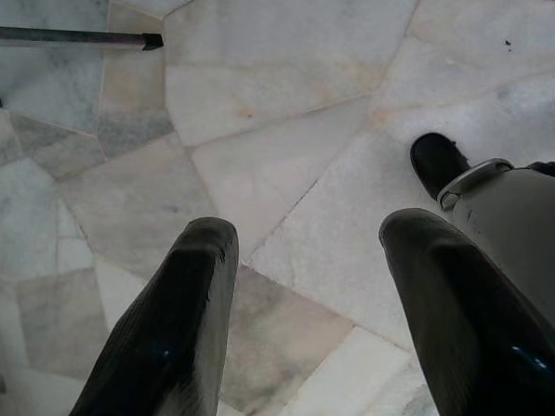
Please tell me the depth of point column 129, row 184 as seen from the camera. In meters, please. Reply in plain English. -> The distance from the camera to point column 129, row 184 is 0.763m.
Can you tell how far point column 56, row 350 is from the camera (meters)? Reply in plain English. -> Point column 56, row 350 lies at roughly 0.921m from the camera.
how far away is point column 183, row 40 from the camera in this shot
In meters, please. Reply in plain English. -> Measured from the camera, point column 183, row 40 is 0.673m away.
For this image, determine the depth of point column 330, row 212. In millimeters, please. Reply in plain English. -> Point column 330, row 212 is at a depth of 657mm.
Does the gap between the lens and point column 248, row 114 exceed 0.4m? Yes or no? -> Yes
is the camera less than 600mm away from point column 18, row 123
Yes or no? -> No
